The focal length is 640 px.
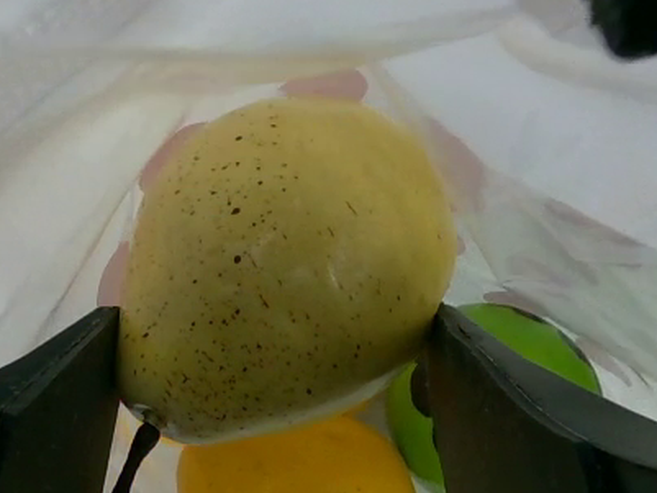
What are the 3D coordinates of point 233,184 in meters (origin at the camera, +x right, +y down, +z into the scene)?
(-0.018, -0.012, 0.121)

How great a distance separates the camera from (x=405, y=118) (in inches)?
13.89

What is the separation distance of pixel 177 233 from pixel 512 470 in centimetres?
7.1

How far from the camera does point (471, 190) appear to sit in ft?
1.120

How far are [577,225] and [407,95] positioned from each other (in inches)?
4.40

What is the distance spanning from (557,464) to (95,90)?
0.336 m

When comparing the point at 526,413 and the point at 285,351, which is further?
the point at 285,351

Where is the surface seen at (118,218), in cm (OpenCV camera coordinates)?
(-11.2, -1.5, 33.1)

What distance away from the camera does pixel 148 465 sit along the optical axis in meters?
0.295

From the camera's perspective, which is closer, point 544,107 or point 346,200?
point 346,200

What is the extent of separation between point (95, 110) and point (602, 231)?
0.278 metres

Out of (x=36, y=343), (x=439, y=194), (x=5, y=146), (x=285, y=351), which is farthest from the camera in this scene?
(x=5, y=146)

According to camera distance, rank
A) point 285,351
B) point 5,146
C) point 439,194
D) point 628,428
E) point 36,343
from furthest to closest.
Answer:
1. point 5,146
2. point 36,343
3. point 439,194
4. point 285,351
5. point 628,428

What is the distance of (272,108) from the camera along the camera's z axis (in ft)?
0.438

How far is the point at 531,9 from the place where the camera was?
0.375 meters

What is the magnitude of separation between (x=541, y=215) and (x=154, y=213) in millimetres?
254

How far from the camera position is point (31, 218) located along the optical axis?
330 millimetres

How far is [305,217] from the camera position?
0.391 ft

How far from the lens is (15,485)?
8.4 centimetres

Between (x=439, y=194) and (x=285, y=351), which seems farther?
(x=439, y=194)

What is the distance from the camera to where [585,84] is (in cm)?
36.1

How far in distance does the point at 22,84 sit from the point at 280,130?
243 millimetres

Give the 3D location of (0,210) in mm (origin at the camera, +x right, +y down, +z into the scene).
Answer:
(-177, -19, 330)
